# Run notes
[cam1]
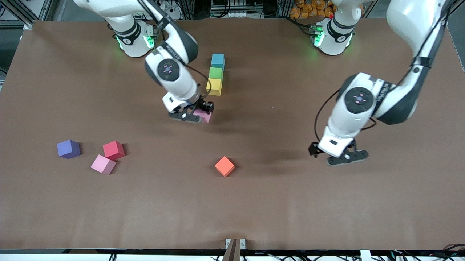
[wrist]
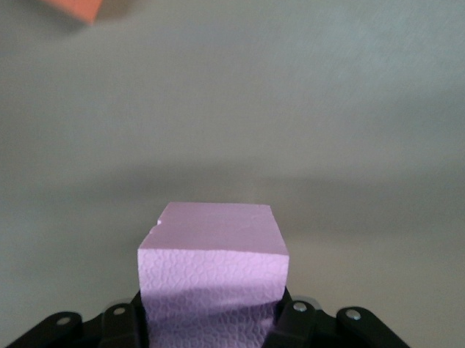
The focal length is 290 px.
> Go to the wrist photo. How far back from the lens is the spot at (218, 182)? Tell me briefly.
Its depth is about 267 mm.
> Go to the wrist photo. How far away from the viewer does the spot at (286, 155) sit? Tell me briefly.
Estimated at 255 mm.
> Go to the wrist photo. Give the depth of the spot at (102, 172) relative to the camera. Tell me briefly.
About 277 mm.
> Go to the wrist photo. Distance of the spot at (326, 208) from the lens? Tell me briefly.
The camera is 260 mm from the spot at (326, 208).
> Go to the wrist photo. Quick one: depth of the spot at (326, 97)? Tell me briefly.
I'd estimate 242 mm.
